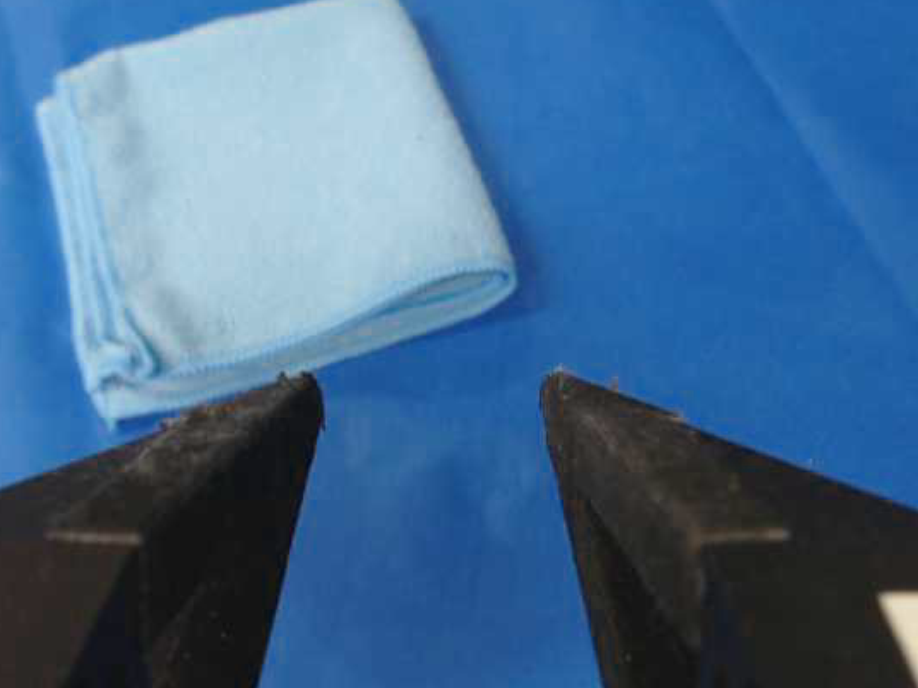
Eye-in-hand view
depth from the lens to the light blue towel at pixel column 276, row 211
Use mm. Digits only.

389

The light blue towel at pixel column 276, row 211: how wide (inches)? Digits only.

5.8

